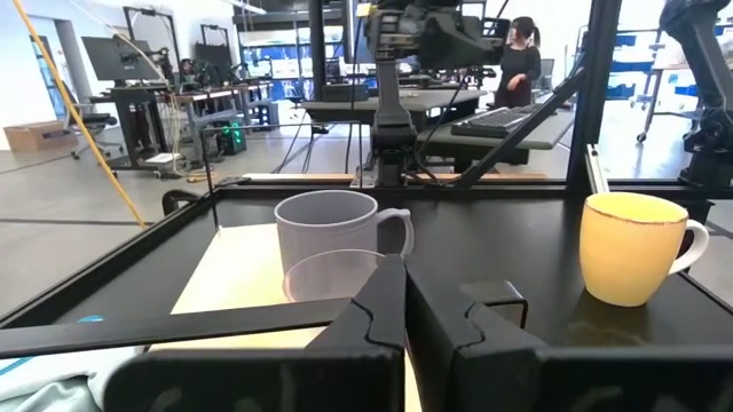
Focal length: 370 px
**Tell me the distance from the viewpoint to the orange mug. Round it.**
0.35m

**Could you tell me whether the orange mug would fit into a gap 0.3m wide?**
yes

